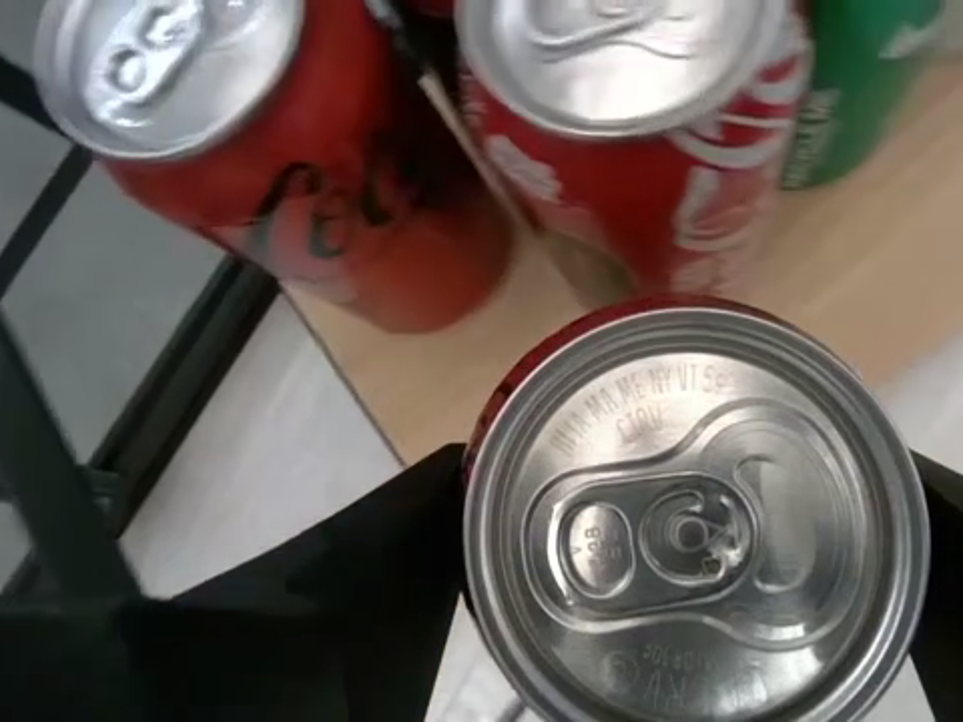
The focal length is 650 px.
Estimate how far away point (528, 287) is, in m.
0.224
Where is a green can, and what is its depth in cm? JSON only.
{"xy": [875, 33], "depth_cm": 14.0}
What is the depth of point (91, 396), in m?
0.298
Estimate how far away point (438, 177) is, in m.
0.163
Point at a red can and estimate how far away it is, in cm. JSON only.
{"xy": [628, 101], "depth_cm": 10.3}
